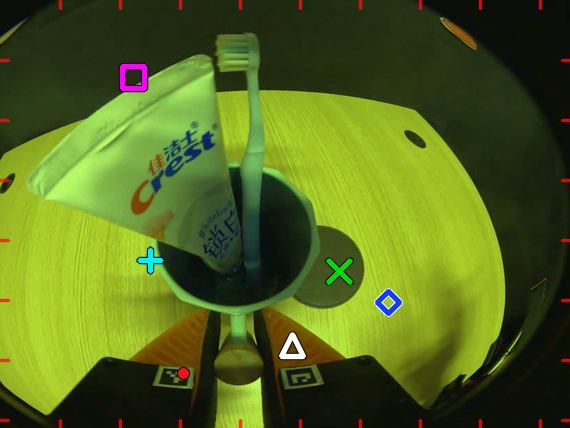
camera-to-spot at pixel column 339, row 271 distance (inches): 10
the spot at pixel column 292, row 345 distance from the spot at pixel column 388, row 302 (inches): 8
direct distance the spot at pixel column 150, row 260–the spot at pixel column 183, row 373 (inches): 8
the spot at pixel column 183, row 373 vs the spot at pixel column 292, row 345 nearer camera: spot at pixel column 183, row 373
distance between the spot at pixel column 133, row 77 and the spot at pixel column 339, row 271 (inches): 18
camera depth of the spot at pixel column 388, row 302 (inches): 9
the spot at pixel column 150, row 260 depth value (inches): 8
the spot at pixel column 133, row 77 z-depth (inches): 9
